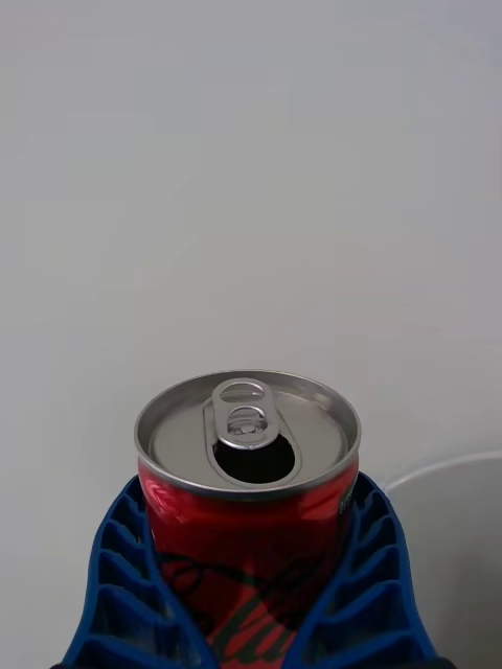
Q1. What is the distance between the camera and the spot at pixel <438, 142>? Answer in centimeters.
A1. Somewhere near 28.6 centimeters.

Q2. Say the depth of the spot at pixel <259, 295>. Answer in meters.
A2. Around 0.330 meters.

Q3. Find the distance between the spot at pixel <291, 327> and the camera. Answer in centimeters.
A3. Estimated at 32.8 centimeters.

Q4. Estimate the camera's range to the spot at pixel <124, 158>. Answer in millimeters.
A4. Somewhere near 344 millimeters.

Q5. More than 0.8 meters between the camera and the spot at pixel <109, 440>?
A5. no

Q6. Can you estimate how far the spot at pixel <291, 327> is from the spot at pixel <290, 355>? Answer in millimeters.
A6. 23 millimeters

